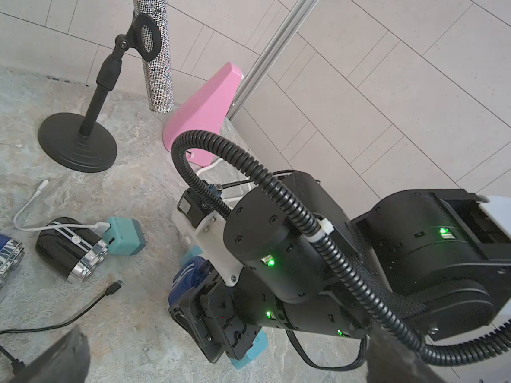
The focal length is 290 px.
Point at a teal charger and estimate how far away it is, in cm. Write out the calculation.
Location: (123, 238)
Opposite edges: (102, 234), (144, 238)
Apparent size = √((144 - 102)² + (238 - 234)²) = 42 px
Physical size ≈ 5.3 cm
Distance = focal length × physical size / apparent size = 290 × 5.3 / 42 = 36.6 cm
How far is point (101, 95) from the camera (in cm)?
42.0
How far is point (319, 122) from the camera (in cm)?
85.7
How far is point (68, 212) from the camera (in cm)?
38.2
